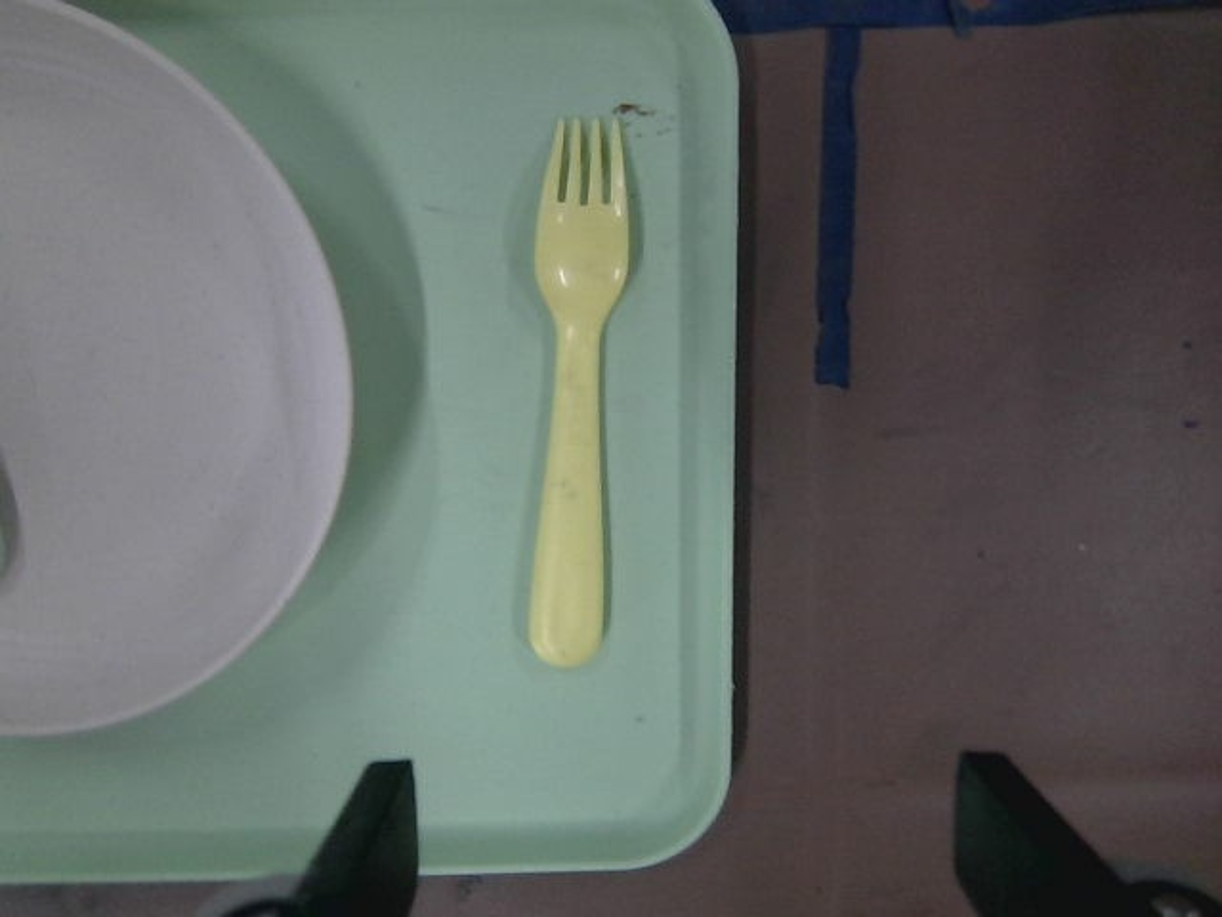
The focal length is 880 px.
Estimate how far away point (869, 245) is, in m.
0.265
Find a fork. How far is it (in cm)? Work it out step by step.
Location: (583, 214)
Endpoints: (575, 666), (583, 150)
Span in the image = sqrt((583 - 575)^2 + (666 - 150)^2) = 516 px
True span ≈ 15.5 cm
Depth = focal length * true span / span in the image = 880 * 15.5 / 516 = 26.4 cm
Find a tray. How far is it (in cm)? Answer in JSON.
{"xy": [405, 113], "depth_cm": 25.8}
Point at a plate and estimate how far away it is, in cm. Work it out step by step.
Location: (176, 390)
Endpoints: (175, 67), (175, 698)
Span in the image = 698 - 67 = 631 px
True span ≈ 17.9 cm
Depth = focal length * true span / span in the image = 880 * 17.9 / 631 = 25.0 cm
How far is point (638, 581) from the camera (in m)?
0.283
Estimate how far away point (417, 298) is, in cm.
26.7
